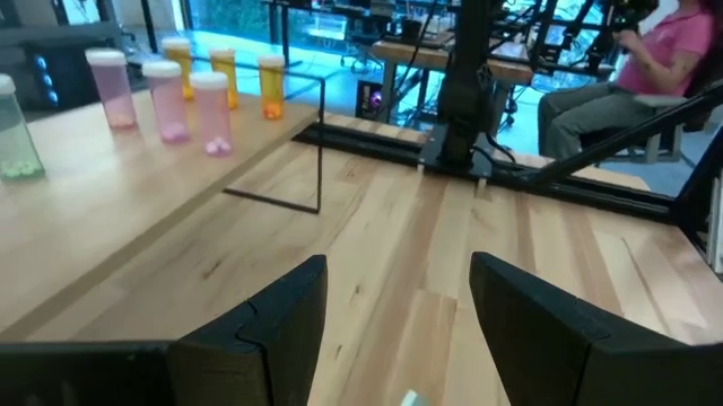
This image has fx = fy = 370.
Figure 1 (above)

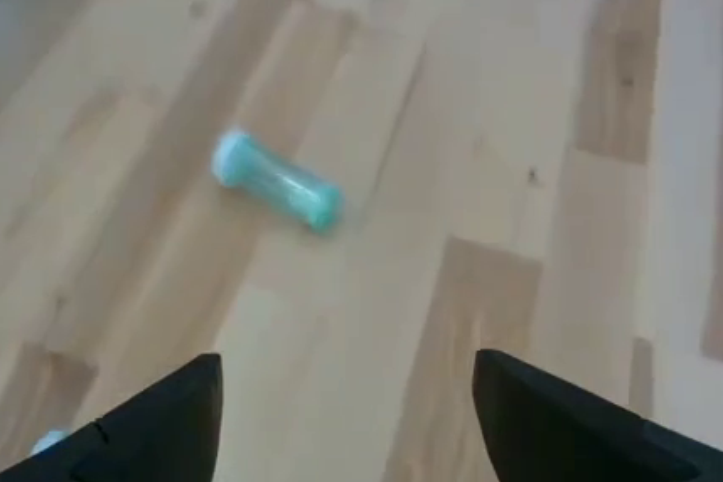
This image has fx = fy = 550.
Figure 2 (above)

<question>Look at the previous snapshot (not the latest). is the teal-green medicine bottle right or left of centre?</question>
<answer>left</answer>
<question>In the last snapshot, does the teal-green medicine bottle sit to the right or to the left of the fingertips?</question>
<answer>left</answer>
